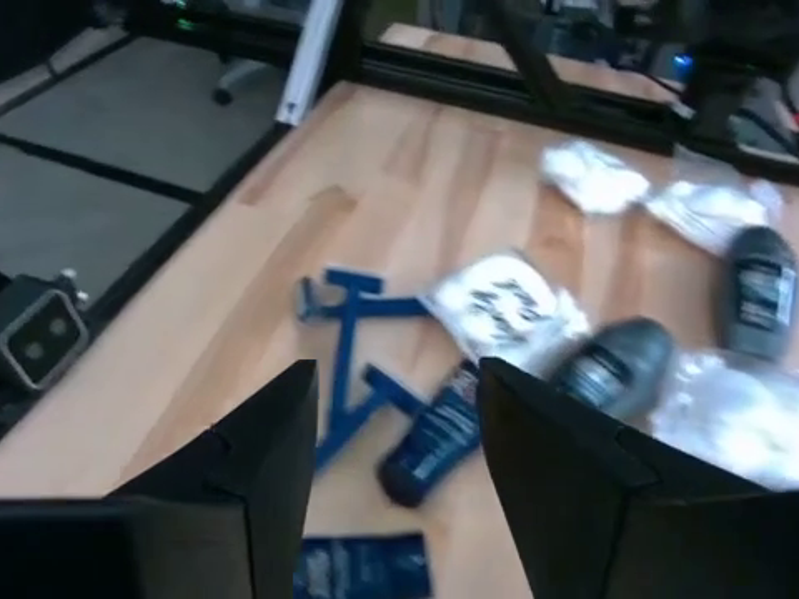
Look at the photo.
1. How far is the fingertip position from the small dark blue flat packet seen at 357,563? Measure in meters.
0.17 m, roughly.
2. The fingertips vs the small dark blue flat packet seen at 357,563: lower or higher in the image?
The fingertips are higher in the image.
